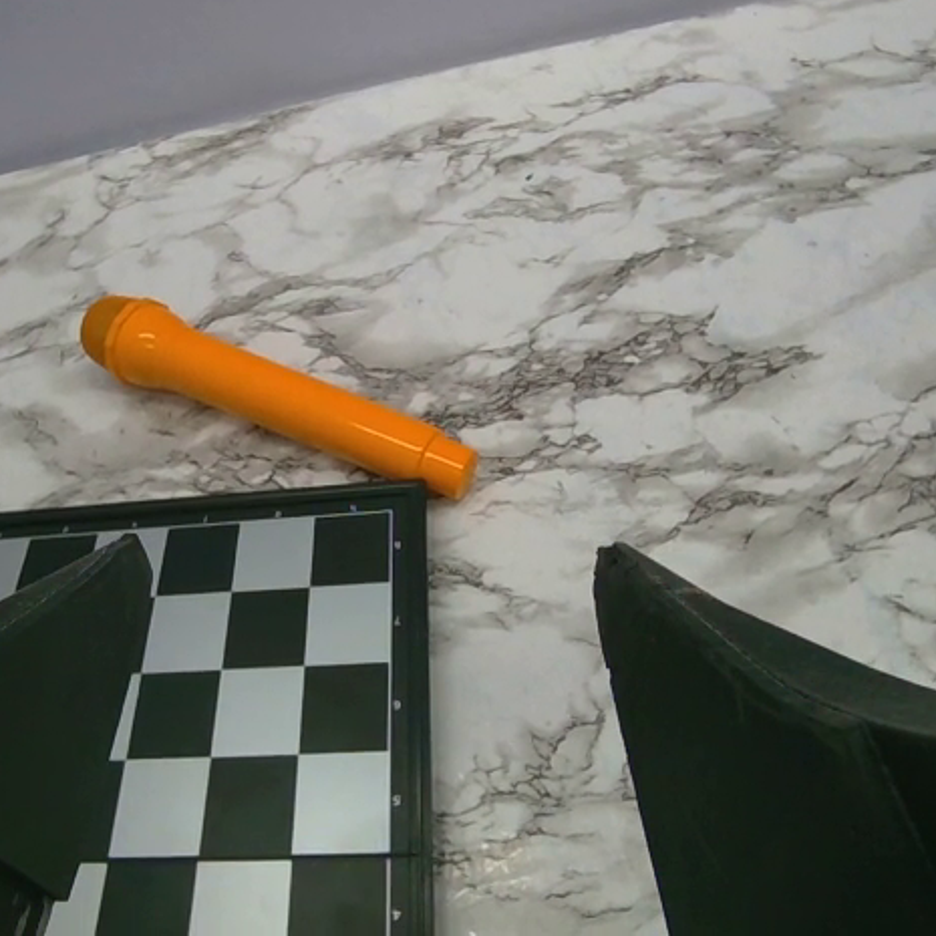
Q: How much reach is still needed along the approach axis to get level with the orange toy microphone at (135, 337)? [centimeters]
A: 23.6 centimeters
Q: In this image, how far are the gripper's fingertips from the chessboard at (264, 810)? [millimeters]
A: 189 millimeters
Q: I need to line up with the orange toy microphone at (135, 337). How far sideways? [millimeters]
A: 134 millimeters to the left
